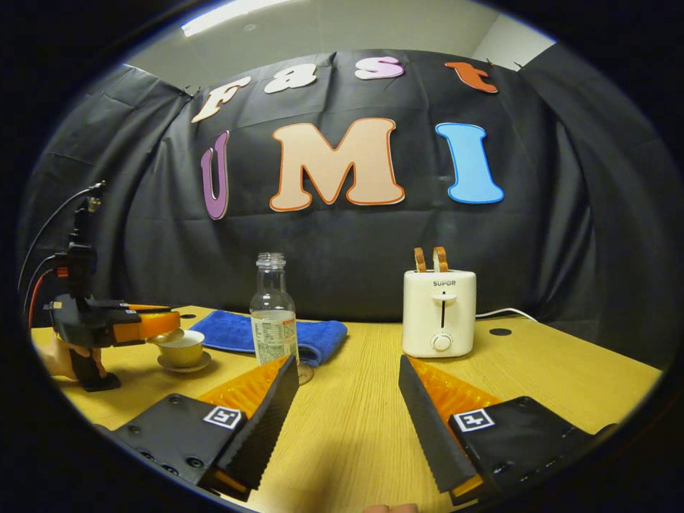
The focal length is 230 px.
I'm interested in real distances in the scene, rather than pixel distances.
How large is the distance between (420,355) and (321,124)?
28.57 inches

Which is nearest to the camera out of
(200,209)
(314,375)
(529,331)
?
(314,375)

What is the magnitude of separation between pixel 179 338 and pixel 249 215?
47.9 centimetres

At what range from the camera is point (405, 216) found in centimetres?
53.4

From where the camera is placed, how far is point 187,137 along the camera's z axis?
2.472ft

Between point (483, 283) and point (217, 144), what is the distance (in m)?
0.91

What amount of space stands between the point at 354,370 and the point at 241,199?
0.63 metres

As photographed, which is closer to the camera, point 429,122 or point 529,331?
point 529,331

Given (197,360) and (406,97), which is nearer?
(197,360)

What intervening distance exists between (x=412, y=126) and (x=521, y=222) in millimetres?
424

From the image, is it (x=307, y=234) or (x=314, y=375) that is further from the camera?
(x=307, y=234)

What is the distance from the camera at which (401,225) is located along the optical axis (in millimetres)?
537

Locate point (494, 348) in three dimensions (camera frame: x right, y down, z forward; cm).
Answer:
(28.1, 19.4, 32.1)

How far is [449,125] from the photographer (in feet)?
1.64

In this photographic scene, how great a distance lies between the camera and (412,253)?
1.755ft

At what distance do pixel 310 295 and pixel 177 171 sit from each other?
2.836 feet

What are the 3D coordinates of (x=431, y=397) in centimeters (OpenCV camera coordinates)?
(4.3, 8.0, 8.6)

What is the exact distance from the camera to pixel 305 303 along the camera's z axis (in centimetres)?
62.3

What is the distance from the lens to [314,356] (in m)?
0.33

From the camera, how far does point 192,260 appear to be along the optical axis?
0.70 m

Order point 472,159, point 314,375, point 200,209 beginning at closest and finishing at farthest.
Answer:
point 314,375 < point 472,159 < point 200,209

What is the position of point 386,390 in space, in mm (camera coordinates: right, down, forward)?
(55, 200, 245)

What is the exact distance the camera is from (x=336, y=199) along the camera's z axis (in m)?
0.57
